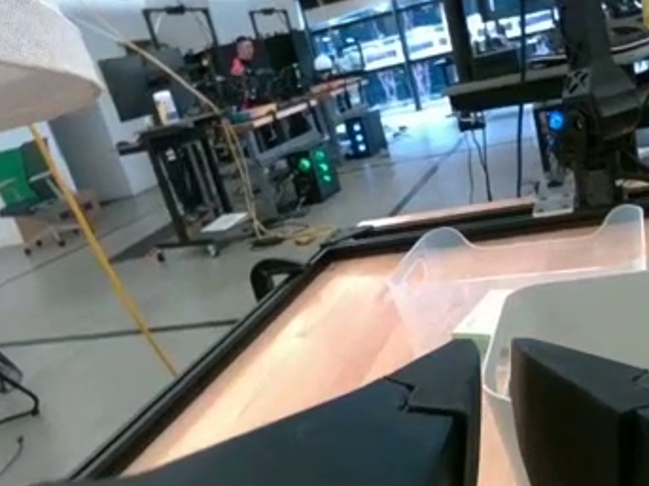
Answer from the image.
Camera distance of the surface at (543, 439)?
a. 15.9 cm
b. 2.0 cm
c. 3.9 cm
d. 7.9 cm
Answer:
d
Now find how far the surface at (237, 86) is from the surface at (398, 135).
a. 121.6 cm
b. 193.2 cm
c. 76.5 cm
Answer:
a
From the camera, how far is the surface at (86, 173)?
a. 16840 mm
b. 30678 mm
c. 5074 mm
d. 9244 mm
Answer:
c
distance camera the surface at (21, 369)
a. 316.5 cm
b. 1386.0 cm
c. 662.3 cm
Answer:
a
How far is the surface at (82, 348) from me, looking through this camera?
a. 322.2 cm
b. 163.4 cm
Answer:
a
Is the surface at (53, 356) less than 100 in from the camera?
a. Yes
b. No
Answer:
b
